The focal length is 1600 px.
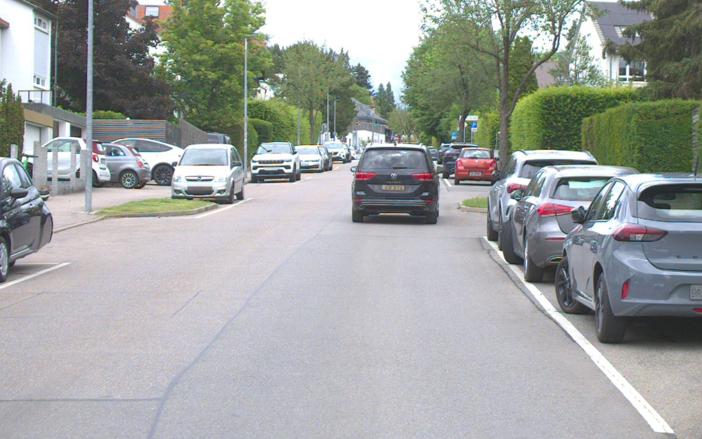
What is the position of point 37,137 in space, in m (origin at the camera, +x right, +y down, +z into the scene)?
(-9.15, -2.39, 47.03)

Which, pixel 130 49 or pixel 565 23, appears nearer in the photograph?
pixel 565 23

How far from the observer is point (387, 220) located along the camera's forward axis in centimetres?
3232

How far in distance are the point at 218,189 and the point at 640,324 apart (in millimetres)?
30367

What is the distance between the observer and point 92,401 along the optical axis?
10.3 metres

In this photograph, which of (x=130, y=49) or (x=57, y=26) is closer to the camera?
(x=57, y=26)

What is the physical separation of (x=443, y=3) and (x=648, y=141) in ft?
24.8

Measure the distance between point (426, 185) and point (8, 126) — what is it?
18.8m

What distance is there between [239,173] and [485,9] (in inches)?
357

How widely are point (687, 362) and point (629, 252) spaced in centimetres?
114

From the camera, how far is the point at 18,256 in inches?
774

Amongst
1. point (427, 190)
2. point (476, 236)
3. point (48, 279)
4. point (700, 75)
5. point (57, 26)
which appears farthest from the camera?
point (57, 26)

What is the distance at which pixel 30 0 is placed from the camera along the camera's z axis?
7050 cm

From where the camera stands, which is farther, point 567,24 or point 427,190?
point 567,24

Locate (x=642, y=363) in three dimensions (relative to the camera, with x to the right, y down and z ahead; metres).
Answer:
(2.29, 1.12, 12.53)

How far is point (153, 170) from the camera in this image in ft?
175

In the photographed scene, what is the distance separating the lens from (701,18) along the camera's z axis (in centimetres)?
4031

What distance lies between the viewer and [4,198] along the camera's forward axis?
19547 millimetres

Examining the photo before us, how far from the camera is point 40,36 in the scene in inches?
2774

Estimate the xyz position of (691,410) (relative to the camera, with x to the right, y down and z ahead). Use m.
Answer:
(2.18, 1.21, 10.22)

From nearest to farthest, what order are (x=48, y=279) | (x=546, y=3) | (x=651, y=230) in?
(x=651, y=230) < (x=48, y=279) < (x=546, y=3)

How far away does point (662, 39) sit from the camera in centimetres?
4263

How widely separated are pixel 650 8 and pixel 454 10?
18.7 feet
